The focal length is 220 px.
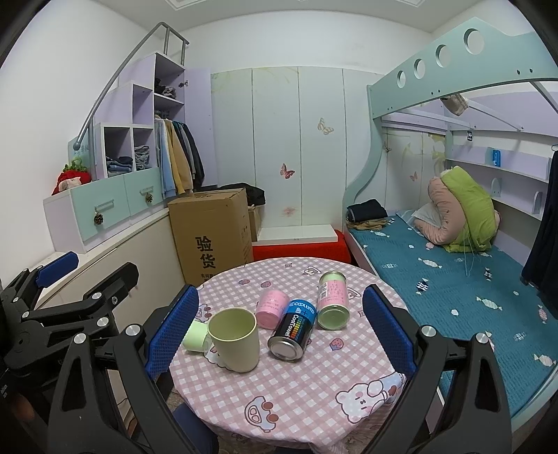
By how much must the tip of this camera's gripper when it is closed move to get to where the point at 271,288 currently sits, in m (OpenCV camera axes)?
(-0.020, 0.132, 0.445)

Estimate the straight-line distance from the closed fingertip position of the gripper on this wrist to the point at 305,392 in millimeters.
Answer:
274

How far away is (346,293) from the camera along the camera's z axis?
43.9 centimetres

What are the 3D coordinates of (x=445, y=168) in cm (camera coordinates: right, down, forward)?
(172.3, -60.6, 167.4)

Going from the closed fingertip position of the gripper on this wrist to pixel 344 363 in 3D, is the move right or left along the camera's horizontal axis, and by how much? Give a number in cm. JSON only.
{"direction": "right", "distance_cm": 11.7}

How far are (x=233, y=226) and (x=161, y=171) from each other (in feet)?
2.134

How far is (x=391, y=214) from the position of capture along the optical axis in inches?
74.59

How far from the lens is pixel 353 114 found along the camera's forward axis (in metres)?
1.621

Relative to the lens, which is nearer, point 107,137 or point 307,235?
point 107,137

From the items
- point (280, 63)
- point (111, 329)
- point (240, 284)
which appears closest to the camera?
point (111, 329)

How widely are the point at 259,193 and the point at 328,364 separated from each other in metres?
1.519

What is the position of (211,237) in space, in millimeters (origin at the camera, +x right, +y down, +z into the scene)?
(-404, 65, 1260)

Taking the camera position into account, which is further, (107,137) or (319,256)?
(319,256)

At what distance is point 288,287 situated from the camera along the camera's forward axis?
57.2cm

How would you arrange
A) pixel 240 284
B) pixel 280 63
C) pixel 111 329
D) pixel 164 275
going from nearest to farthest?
pixel 111 329 < pixel 240 284 < pixel 164 275 < pixel 280 63

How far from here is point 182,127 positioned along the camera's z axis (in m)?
1.475

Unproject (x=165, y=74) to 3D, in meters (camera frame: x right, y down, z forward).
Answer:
(-1.018, -1.367, 1.372)

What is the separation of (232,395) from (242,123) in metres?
1.860

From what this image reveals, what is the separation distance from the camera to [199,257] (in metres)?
1.317

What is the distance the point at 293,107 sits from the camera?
1634 millimetres

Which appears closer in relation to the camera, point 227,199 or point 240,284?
point 240,284

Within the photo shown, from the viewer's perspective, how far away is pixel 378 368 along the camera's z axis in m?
0.290

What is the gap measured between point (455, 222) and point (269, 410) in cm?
152.8

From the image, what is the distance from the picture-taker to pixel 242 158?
1800 mm

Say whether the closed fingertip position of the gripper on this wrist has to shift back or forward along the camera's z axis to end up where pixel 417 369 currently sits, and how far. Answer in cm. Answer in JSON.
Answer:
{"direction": "back", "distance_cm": 8.0}

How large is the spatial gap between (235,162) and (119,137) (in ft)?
3.418

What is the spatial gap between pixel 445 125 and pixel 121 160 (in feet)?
8.845
